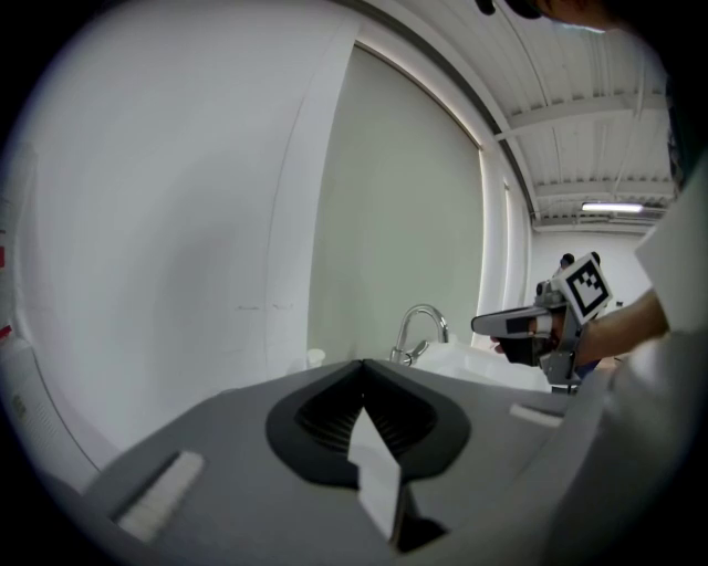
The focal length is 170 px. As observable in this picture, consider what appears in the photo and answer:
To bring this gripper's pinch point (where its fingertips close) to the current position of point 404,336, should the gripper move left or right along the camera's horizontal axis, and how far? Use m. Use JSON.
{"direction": "right", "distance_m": 0.130}

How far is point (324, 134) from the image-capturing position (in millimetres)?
333

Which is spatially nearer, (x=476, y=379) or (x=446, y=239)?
(x=476, y=379)

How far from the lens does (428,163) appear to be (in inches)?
30.64

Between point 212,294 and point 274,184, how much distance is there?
0.844 feet

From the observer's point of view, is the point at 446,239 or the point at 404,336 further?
the point at 446,239

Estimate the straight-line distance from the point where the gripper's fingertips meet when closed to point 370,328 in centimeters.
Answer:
56.1

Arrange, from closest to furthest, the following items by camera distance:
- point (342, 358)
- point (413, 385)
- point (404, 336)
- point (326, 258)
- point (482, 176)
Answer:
1. point (413, 385)
2. point (404, 336)
3. point (326, 258)
4. point (342, 358)
5. point (482, 176)

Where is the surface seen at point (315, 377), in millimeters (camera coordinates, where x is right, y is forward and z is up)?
(-23, 86, -55)

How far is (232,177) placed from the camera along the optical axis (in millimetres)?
256

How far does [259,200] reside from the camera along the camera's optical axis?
0.291 m

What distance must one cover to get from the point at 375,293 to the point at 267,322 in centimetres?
42.2

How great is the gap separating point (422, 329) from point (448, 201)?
78.5 centimetres

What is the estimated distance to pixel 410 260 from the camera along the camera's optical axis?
743 millimetres

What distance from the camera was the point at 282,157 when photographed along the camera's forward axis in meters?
0.298

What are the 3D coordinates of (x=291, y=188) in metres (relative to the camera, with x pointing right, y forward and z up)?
(-0.139, 0.319, 0.201)

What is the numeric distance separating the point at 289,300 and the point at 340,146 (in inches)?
22.51

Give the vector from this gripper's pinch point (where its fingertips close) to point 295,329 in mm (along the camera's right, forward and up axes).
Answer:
(-143, 245, -56)

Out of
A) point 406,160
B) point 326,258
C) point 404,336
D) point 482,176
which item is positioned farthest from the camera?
point 482,176

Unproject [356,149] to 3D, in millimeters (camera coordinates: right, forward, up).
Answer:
(3, 549, 513)

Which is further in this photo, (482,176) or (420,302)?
(482,176)

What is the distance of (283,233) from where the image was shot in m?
0.324

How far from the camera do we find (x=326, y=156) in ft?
1.627

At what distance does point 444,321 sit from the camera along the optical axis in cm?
35.0

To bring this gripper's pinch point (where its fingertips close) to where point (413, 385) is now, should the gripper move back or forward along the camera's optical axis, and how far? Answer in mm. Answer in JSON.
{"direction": "back", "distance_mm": 38}

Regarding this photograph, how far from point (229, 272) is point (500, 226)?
1.827 m

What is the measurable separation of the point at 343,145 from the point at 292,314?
61.3cm
